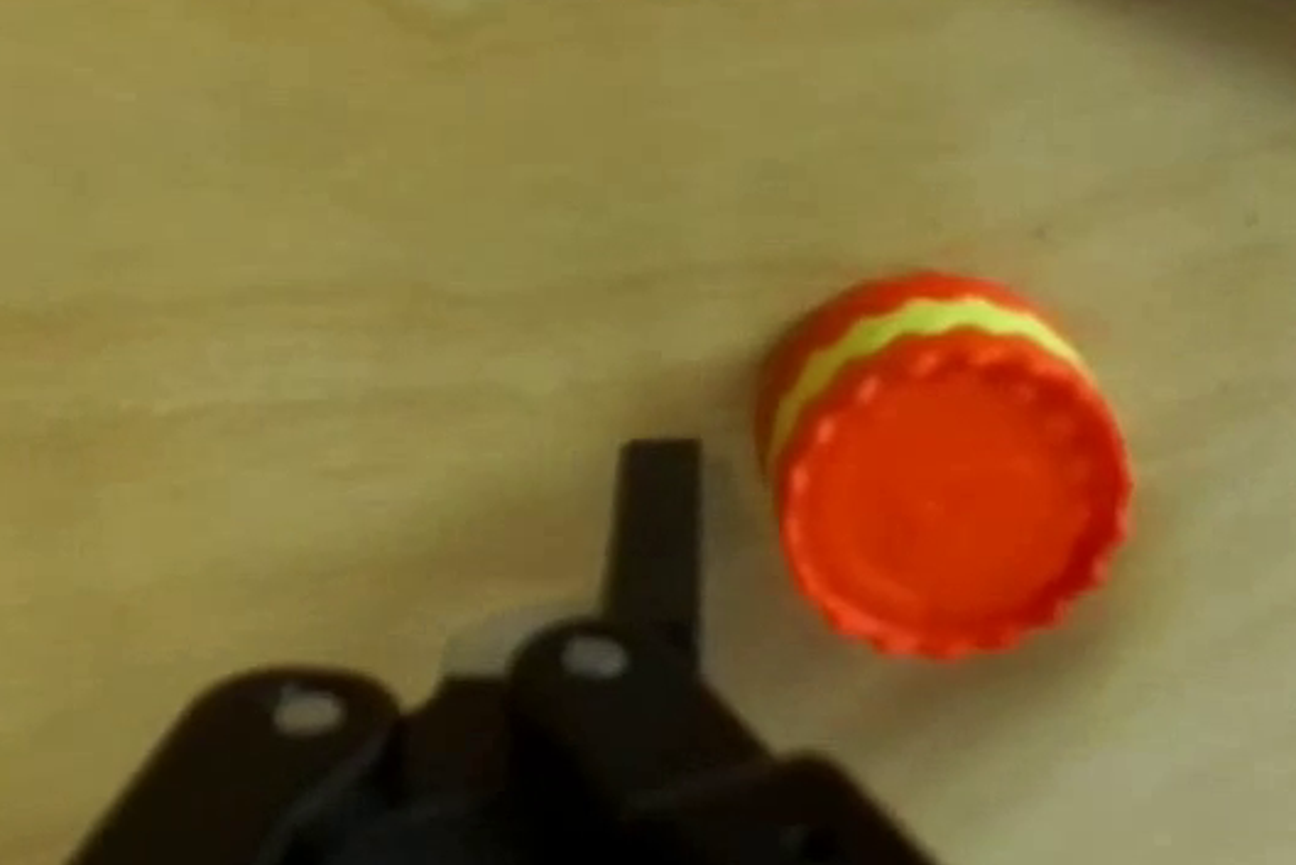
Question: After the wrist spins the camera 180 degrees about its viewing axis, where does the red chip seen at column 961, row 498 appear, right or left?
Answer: left

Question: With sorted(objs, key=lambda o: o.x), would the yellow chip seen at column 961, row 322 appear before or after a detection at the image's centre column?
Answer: after

